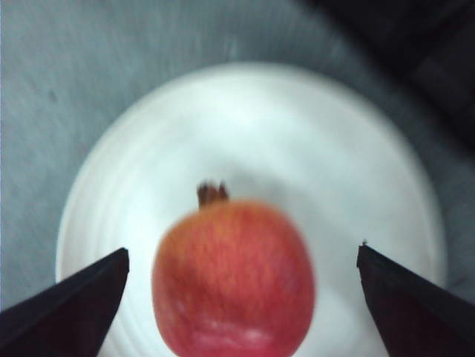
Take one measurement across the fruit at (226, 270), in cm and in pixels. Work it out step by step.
True size ~ 6.6 cm
Opposite edges: (153, 270), (312, 270)
Size in the image = 312 - 153 = 159 px
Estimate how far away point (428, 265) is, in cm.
18.5
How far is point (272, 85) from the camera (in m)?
0.184
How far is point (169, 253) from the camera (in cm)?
13.4
